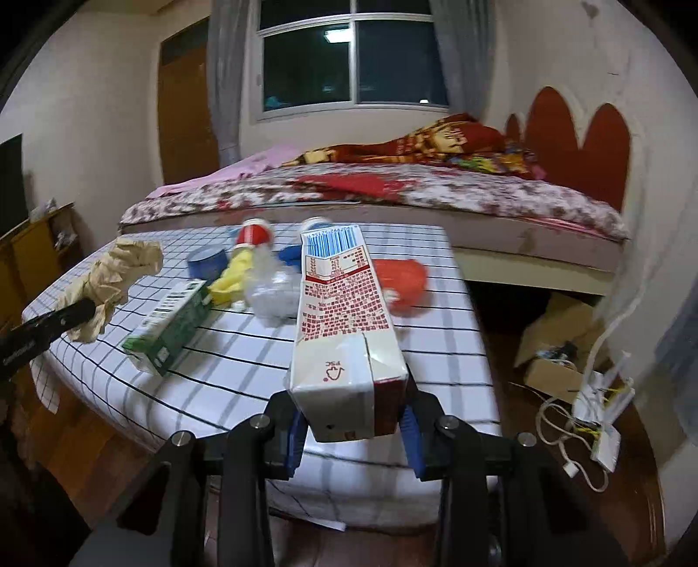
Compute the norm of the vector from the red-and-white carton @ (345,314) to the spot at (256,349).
Approximately 0.192 m.
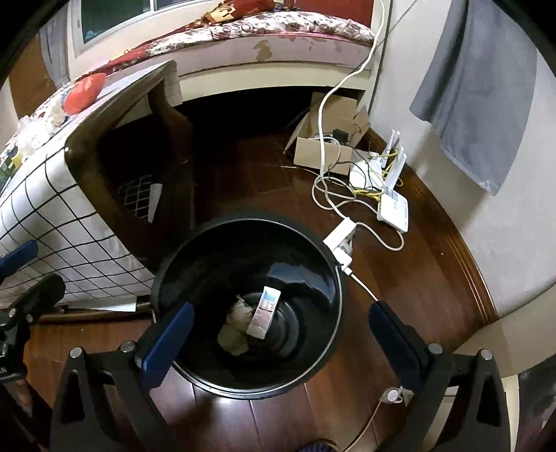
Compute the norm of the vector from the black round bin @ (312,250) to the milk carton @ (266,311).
Approximately 0.192 m.
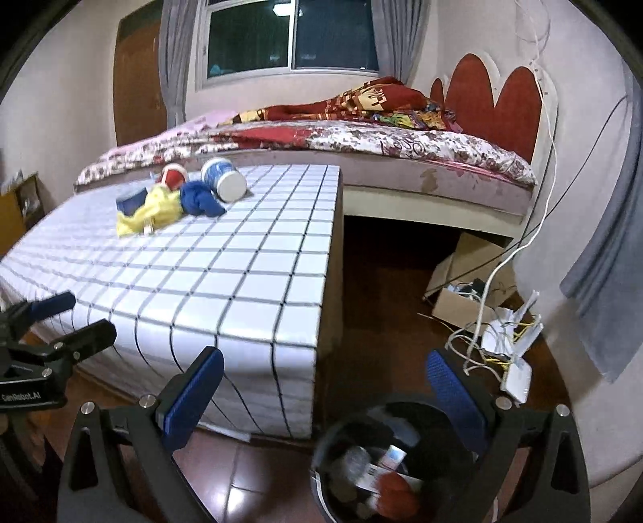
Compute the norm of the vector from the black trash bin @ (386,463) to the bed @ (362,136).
Approximately 0.803 m.
